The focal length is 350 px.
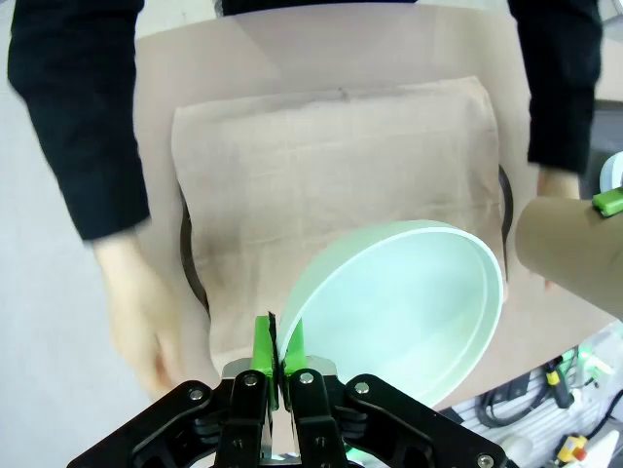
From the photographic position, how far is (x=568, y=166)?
0.32m

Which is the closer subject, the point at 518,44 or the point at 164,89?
the point at 164,89

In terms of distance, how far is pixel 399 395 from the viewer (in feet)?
0.32

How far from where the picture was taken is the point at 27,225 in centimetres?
38.4

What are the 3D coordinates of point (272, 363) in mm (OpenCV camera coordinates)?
(-11, 43, 121)

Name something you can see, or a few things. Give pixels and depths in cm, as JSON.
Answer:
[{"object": "mat", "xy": [331, 185], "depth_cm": 41.6}]

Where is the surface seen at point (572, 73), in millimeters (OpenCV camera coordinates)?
(290, -181, 271)

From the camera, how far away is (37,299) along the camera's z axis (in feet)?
1.29

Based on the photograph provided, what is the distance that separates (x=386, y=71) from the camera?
1.359ft

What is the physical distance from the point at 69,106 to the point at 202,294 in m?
0.25

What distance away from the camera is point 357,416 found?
3.85 inches

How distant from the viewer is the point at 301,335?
0.430ft

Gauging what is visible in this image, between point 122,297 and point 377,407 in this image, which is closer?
point 377,407

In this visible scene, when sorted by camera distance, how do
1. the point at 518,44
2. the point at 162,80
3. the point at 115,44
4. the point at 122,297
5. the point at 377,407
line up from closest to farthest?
the point at 377,407 → the point at 115,44 → the point at 122,297 → the point at 162,80 → the point at 518,44

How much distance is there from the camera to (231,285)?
0.41 m

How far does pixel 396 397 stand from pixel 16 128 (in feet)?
1.84

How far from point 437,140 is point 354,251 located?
351 mm

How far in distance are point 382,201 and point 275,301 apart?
0.583 ft
